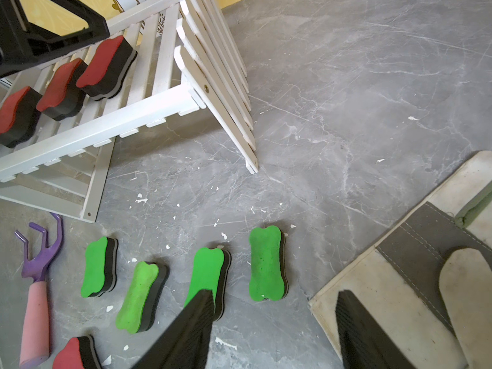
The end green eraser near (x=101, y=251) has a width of 40 mm.
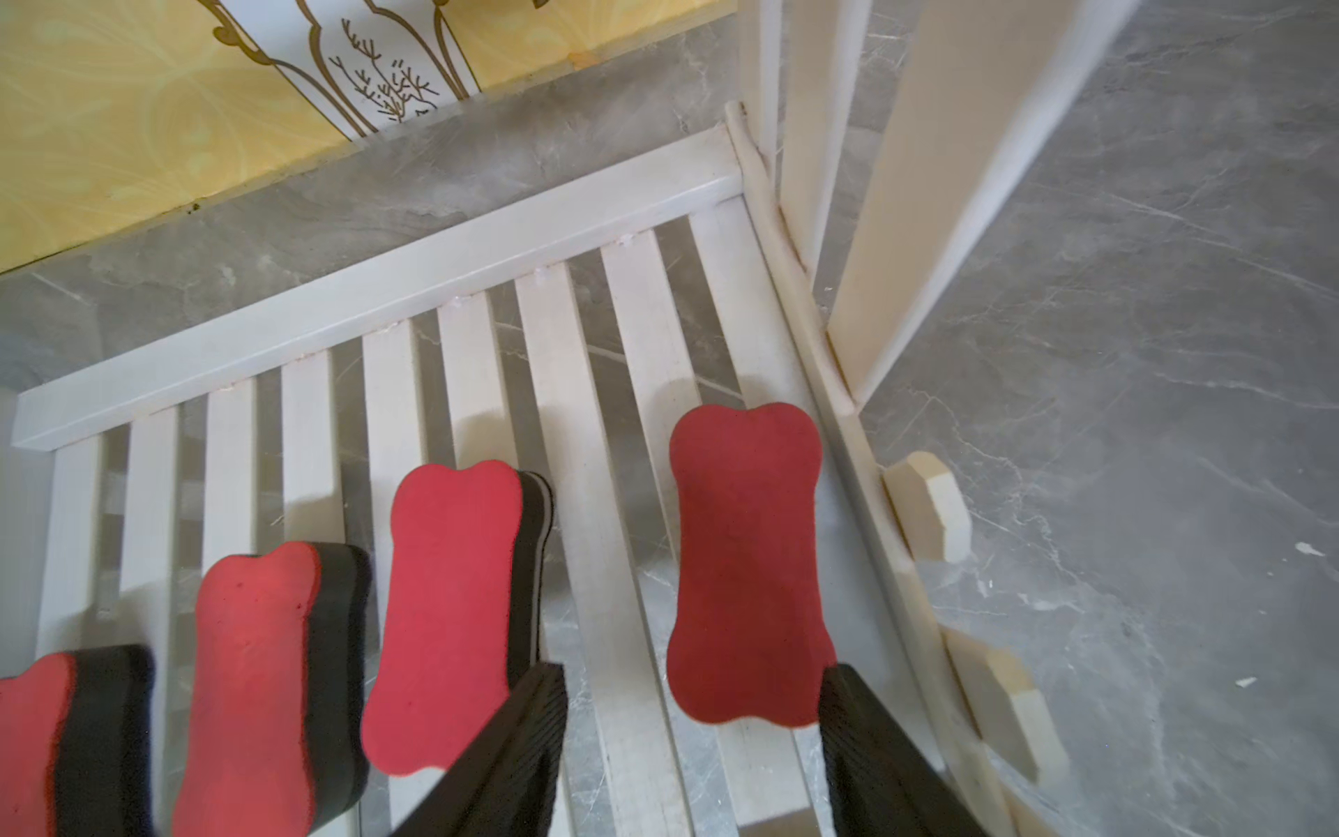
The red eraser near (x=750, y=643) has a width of 33 mm.
